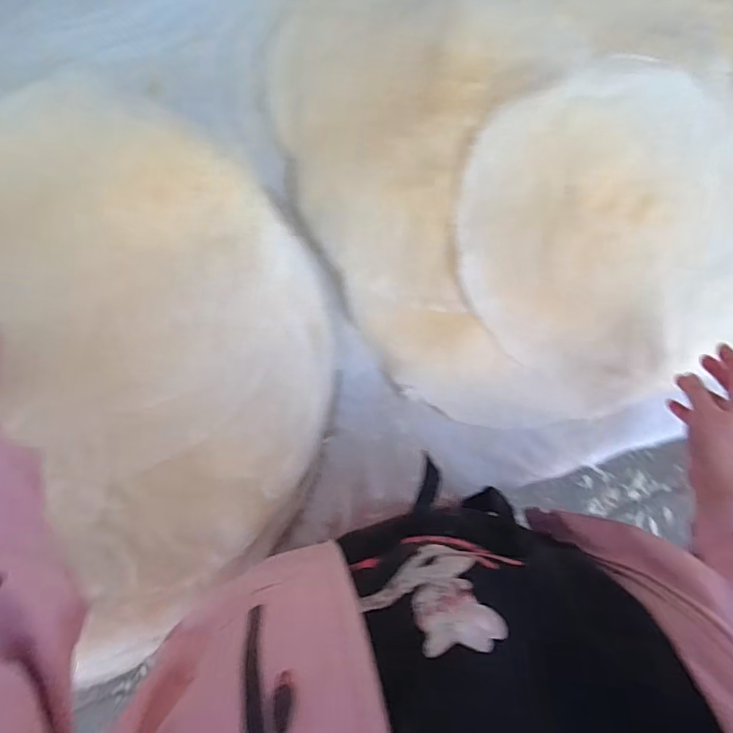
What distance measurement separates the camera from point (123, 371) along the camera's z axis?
0.55 m

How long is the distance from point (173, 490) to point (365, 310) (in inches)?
10.98

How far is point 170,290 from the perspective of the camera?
0.55m

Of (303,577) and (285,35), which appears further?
(285,35)

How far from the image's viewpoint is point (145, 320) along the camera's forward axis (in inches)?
21.60

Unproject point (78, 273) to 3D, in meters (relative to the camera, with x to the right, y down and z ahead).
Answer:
(-0.295, -0.097, 0.540)

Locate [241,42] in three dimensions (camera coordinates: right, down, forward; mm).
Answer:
(-153, -403, 628)

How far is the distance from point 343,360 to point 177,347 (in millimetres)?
179

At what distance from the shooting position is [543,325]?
1.915 feet

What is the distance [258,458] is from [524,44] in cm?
52.9

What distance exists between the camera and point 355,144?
597mm

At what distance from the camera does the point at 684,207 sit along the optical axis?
57.3cm

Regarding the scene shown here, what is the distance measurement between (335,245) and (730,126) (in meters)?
0.47

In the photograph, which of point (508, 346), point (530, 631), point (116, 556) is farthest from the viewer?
point (508, 346)

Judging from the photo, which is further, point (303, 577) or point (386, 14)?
point (386, 14)

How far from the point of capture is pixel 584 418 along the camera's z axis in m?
0.61

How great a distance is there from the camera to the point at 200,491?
0.55 meters

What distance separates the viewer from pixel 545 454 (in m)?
0.61

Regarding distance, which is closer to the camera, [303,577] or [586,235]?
[303,577]

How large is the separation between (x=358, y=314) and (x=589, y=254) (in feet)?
0.89

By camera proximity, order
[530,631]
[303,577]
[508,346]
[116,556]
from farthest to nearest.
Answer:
[508,346]
[116,556]
[303,577]
[530,631]

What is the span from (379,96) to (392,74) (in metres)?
0.03

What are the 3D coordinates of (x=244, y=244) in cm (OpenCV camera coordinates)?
(-13.0, -13.3, 55.6)
